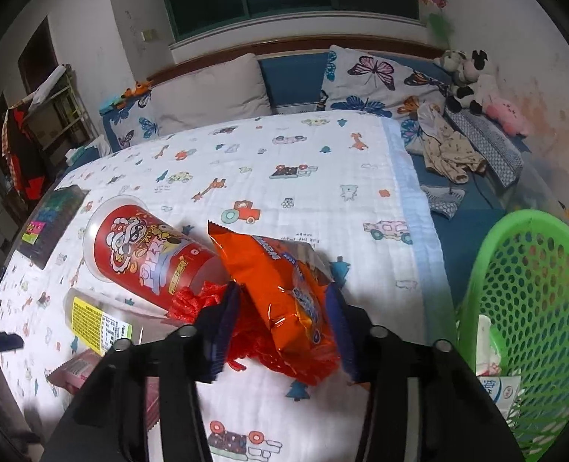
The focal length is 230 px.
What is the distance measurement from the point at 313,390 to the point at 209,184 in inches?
10.42

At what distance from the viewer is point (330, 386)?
12.7 cm

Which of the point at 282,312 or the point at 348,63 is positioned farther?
the point at 348,63

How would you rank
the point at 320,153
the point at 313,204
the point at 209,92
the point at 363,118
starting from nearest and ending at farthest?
the point at 313,204 < the point at 320,153 < the point at 363,118 < the point at 209,92

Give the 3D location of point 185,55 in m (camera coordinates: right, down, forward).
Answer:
(-0.823, -1.474, 1.352)

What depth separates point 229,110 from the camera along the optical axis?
91.9 cm

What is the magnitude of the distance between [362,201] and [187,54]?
203.5cm

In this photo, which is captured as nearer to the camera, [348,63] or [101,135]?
[348,63]

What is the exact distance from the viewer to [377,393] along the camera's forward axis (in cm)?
4.7

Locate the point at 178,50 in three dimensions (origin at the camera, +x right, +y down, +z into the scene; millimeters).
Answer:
(-889, -1524, 1317)

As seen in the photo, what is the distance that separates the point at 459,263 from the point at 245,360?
21.96 inches

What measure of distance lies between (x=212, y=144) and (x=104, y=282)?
286 millimetres

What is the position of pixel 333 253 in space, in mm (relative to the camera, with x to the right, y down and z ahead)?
(43, 20, 195)

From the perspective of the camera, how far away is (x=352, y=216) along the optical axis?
0.720ft

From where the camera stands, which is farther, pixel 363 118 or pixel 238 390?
pixel 363 118

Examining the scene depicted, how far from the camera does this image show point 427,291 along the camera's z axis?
15.6cm

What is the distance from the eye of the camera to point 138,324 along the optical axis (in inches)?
4.12

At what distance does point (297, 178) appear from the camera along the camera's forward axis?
10.67 inches

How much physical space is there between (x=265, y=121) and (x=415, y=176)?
29.1 centimetres

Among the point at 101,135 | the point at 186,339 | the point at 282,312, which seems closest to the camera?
the point at 186,339

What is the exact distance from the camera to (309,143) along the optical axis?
1.053ft

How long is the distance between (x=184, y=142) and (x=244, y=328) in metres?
0.412

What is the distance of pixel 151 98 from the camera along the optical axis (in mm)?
921
